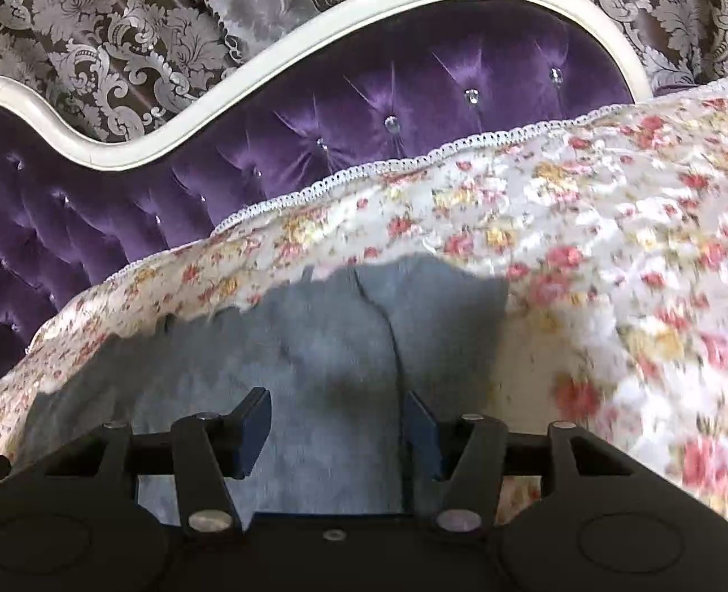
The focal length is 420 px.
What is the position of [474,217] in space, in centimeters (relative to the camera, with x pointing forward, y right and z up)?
(31.0, 8.4, 5.9)

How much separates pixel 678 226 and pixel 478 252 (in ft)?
0.458

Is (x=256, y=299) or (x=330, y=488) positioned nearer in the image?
(x=330, y=488)

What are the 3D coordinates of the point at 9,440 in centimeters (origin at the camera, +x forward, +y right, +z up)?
(34.0, -41.0, -16.9)

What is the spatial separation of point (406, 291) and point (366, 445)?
10.3 centimetres

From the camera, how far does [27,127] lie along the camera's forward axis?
1.649ft

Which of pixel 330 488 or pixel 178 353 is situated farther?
pixel 178 353

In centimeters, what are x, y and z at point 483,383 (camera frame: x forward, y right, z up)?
(19.6, 5.8, -4.2)

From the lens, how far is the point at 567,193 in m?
0.283

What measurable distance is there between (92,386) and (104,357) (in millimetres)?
41

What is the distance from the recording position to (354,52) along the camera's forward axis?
406 millimetres

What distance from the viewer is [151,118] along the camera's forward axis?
52.7 cm

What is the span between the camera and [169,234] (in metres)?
0.574

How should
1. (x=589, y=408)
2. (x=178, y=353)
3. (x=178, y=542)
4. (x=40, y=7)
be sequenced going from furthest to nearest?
(x=40, y=7), (x=178, y=353), (x=589, y=408), (x=178, y=542)

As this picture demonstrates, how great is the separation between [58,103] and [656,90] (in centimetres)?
90.8

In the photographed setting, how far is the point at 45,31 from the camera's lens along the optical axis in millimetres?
394

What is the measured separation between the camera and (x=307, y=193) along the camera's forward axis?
1.586 ft

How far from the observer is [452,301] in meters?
0.235

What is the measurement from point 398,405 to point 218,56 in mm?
491

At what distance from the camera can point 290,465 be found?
195 millimetres

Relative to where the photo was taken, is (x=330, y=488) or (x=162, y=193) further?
(x=162, y=193)

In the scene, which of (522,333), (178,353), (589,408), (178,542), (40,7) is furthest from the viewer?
(40,7)

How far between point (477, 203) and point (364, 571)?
1.014ft
